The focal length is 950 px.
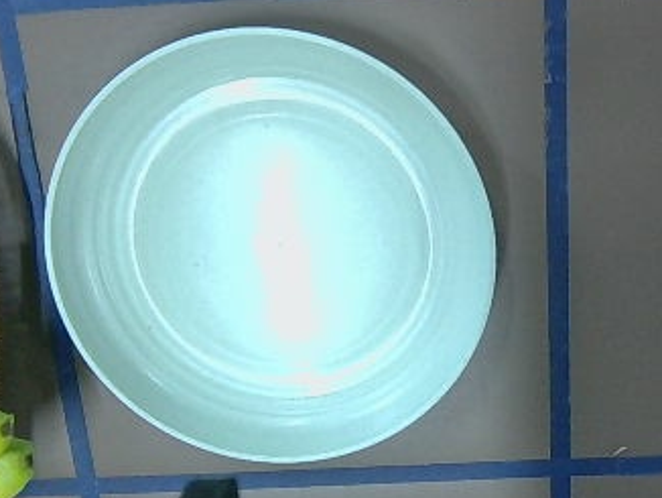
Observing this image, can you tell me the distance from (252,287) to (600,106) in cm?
17.6

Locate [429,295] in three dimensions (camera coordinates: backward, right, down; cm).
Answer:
(-42.8, 4.5, 2.1)

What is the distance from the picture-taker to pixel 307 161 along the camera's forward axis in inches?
16.65

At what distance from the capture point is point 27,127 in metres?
0.444

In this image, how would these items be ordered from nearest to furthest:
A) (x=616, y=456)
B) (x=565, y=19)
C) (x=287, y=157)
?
1. (x=565, y=19)
2. (x=287, y=157)
3. (x=616, y=456)

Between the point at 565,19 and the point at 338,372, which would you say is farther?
the point at 338,372

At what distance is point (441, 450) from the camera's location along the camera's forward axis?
0.465 metres

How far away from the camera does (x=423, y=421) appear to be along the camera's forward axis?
0.462m

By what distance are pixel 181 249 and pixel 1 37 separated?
11.8 cm

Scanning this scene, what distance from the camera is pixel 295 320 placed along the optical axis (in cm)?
44.5

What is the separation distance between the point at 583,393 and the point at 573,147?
0.121m

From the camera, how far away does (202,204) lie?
0.435 m

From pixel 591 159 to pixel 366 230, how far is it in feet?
0.347

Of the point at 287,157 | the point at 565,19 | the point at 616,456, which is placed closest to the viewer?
the point at 565,19

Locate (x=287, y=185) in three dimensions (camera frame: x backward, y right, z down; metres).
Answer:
(-0.427, -0.019, -0.028)

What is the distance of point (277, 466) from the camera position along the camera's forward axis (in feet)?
1.576

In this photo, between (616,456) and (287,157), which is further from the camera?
(616,456)

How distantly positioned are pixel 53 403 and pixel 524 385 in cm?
23.0

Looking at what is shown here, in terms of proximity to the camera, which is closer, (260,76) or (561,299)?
(260,76)

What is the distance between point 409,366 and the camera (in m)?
0.436

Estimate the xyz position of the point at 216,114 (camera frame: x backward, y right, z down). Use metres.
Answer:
(-0.419, -0.049, -0.058)

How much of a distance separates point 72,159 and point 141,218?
40mm

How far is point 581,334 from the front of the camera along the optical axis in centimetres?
43.8
